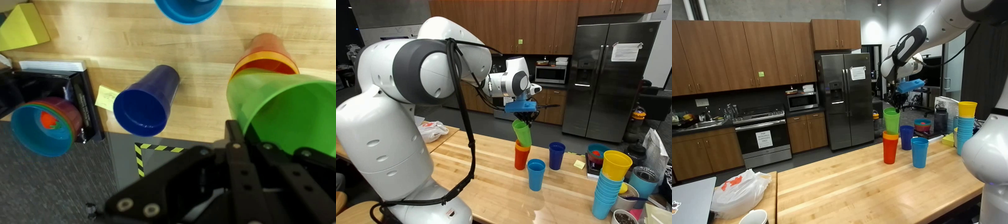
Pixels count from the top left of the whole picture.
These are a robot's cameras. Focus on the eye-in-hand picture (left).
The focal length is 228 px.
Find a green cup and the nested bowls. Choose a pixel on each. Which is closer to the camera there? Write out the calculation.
Green cup: at (314, 115), depth ≈ 21.0 cm
Nested bowls: at (72, 112), depth ≈ 47.0 cm
Comparison: 21.0 < 47.0
Closer to the camera: green cup
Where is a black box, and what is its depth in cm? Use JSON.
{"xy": [46, 84], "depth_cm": 47.6}
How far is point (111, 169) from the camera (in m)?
2.097
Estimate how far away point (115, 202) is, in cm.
8.5
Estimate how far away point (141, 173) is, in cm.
206.6
